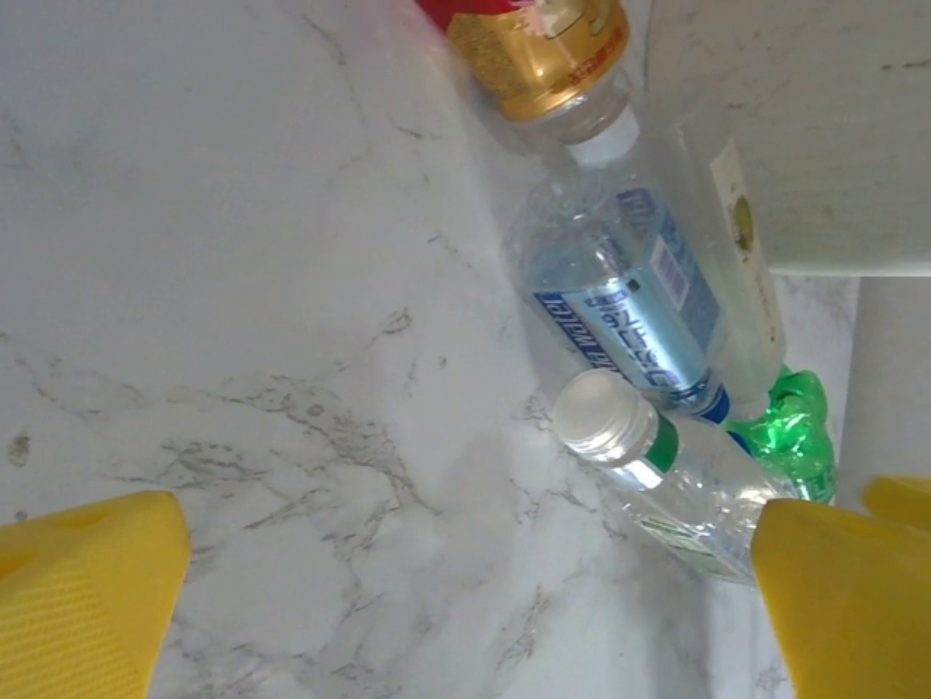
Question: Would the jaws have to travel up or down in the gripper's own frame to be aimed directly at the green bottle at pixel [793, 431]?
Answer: Down.

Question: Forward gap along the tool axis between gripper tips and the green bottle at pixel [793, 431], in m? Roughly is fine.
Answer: About 0.24 m.

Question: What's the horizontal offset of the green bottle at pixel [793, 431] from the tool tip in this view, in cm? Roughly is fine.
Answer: 22 cm to the right.

